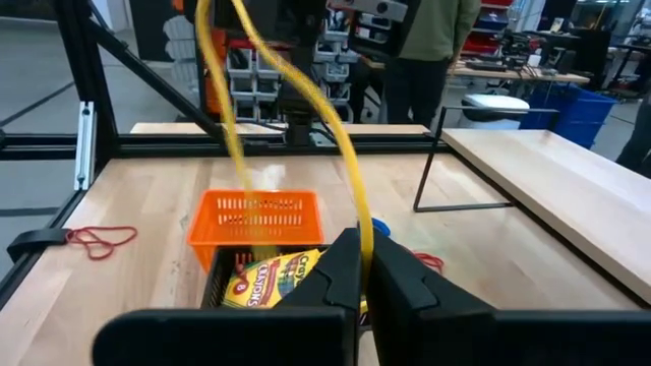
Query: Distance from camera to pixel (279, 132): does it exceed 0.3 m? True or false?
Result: True
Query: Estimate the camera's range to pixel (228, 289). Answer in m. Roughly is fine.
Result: It's roughly 0.34 m from the lens.
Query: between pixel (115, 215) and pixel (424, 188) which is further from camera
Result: Pixel (424, 188) is the farther one.
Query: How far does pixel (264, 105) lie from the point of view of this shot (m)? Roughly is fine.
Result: That's 2.23 m.
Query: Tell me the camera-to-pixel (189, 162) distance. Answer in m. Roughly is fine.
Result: That's 0.63 m.
